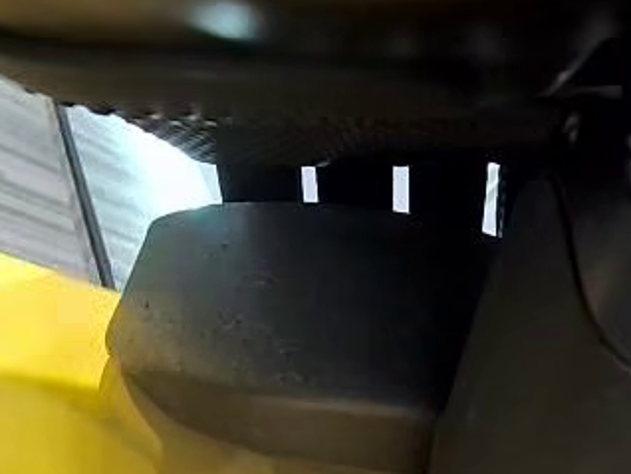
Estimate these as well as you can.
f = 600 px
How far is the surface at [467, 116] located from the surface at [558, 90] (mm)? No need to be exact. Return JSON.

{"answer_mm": 11}

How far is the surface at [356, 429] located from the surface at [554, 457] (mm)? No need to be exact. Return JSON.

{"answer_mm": 29}

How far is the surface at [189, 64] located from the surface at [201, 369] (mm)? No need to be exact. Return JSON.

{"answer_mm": 49}

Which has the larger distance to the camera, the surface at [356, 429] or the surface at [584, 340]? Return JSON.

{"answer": "surface at [356, 429]"}

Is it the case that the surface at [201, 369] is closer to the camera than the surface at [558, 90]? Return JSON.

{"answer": false}

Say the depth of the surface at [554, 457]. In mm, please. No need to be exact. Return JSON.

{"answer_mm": 62}

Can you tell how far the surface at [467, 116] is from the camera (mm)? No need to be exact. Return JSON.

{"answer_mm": 62}

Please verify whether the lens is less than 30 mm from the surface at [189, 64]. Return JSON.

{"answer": false}

